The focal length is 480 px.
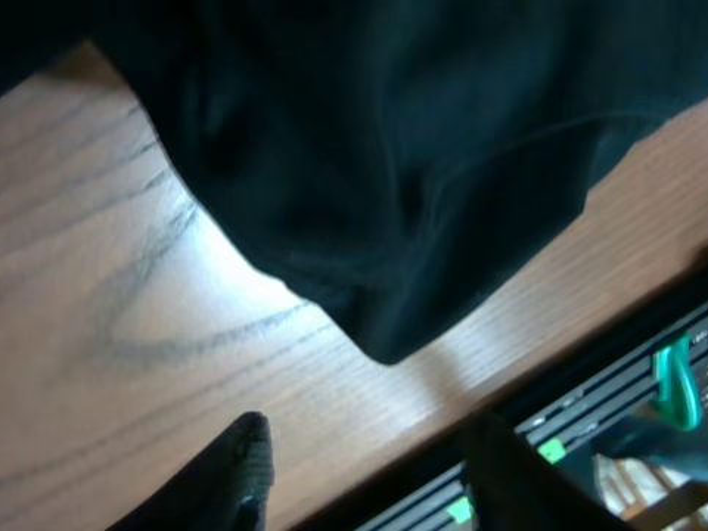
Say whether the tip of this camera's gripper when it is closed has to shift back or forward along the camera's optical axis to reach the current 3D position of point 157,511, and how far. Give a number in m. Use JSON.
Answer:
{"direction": "back", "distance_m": 0.037}

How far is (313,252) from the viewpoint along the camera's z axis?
0.143 meters

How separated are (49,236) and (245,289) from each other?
6.7cm

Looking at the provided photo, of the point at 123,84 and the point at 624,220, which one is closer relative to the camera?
the point at 123,84

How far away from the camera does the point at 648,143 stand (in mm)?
213

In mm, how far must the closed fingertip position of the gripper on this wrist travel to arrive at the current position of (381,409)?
159

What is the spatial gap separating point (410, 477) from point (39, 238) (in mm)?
219

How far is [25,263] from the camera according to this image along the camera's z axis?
0.157 m

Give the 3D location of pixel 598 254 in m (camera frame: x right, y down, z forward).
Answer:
(0.125, -0.006, 0.240)

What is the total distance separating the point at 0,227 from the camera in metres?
0.149

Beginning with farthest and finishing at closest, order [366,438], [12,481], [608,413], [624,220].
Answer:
1. [608,413]
2. [366,438]
3. [624,220]
4. [12,481]

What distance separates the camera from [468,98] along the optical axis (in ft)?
0.490

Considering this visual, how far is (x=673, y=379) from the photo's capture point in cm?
27.3

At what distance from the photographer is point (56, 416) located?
0.190 m

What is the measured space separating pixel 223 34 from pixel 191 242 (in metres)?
0.072

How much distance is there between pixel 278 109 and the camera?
135 mm

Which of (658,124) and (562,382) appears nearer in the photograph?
(658,124)

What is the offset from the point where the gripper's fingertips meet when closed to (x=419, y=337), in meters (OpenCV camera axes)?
(0.022, -0.008, 0.079)

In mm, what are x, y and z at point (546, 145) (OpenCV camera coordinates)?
(65, -41, 160)

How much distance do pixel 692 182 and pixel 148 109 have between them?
24.9cm

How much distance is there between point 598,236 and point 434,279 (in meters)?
0.114

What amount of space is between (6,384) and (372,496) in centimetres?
19.0

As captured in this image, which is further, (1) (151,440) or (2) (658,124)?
(1) (151,440)

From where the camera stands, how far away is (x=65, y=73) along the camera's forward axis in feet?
0.440

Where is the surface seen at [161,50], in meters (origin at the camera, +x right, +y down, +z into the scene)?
(-0.051, -0.057, 0.129)

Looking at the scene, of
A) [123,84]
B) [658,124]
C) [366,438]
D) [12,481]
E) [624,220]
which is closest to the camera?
[123,84]

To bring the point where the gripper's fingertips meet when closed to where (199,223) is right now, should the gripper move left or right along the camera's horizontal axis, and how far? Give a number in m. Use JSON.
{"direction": "left", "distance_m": 0.055}
